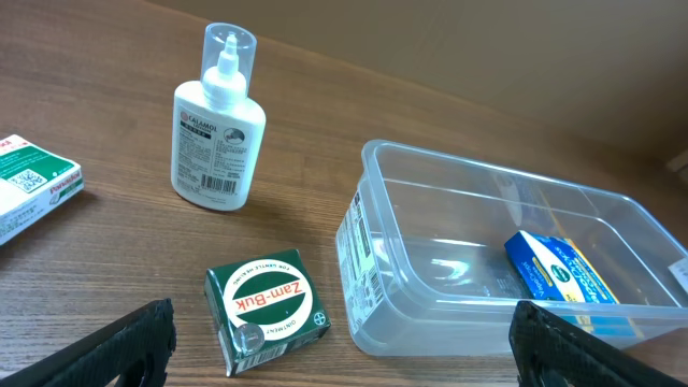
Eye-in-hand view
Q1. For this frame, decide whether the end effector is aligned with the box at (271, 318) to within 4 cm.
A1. No

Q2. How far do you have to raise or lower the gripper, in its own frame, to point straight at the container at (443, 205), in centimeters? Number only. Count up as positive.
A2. -7.7

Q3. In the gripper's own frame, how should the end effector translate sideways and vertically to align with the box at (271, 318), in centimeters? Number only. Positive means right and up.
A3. [-4.4, -8.8]

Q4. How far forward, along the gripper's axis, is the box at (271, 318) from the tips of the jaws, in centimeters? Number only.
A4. 8.5

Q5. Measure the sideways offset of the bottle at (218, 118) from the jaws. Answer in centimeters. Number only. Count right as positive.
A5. -8.1

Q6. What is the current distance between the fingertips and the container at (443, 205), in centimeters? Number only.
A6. 24.2

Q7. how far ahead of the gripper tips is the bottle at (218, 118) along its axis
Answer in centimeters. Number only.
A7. 15.2

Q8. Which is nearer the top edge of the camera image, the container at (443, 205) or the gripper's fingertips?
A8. The container at (443, 205)

